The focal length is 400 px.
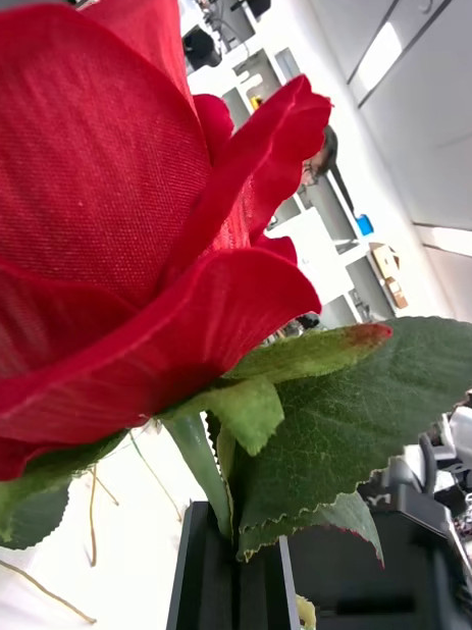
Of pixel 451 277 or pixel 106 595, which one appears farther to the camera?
pixel 451 277

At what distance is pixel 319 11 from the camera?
15.761 feet

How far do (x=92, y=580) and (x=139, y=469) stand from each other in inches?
7.12

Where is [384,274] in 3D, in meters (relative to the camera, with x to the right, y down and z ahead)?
(2.043, -0.554, 5.478)

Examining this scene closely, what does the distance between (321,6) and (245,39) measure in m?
0.99

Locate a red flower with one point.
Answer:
(117, 222)

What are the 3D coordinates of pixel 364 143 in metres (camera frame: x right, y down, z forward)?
(1.717, -2.301, 5.310)

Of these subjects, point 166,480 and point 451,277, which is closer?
point 166,480

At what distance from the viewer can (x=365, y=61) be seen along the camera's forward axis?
441.5cm

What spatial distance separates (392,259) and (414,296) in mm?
656

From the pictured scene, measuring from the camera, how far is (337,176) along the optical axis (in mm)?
5387

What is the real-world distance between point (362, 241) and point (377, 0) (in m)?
2.68

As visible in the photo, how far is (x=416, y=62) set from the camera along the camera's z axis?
139.72 inches

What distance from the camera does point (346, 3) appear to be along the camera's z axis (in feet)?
13.50

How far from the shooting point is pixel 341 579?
0.17 meters

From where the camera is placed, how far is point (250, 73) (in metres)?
5.22

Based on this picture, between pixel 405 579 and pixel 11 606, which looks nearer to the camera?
pixel 405 579

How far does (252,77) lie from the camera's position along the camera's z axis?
5.22m
